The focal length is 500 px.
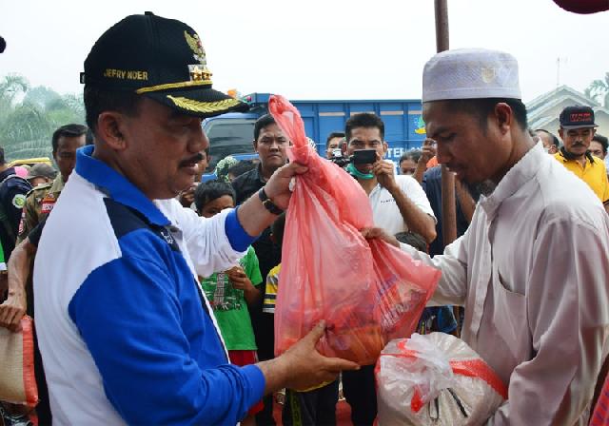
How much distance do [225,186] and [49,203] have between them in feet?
3.84

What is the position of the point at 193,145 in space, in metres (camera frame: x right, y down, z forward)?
(-0.31, -0.19, 1.39)

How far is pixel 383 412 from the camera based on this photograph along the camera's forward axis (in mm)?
1592

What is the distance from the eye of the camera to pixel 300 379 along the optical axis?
1472mm

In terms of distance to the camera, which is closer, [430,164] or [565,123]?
[565,123]

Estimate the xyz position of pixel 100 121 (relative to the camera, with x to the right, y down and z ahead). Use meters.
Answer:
(-0.53, -0.24, 1.29)

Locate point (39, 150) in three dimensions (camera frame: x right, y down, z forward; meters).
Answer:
(-15.00, -3.53, 28.09)

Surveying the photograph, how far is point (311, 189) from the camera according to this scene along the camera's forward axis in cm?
185

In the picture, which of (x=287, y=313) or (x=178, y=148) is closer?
(x=178, y=148)

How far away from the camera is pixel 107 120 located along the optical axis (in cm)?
129

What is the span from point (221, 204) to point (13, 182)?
7.66ft

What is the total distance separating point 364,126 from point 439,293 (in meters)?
2.04

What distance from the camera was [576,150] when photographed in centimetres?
531

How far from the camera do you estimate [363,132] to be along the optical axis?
12.4 ft

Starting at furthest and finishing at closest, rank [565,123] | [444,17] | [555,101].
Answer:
[555,101] → [565,123] → [444,17]

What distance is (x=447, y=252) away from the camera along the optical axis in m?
2.17

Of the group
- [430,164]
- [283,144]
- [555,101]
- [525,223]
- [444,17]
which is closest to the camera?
[525,223]

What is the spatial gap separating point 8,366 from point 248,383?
1941 mm

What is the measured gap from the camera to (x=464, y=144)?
168 centimetres

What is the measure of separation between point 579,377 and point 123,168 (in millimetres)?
1401

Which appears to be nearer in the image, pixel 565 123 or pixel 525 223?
pixel 525 223

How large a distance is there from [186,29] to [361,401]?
281cm

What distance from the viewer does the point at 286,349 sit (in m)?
1.67
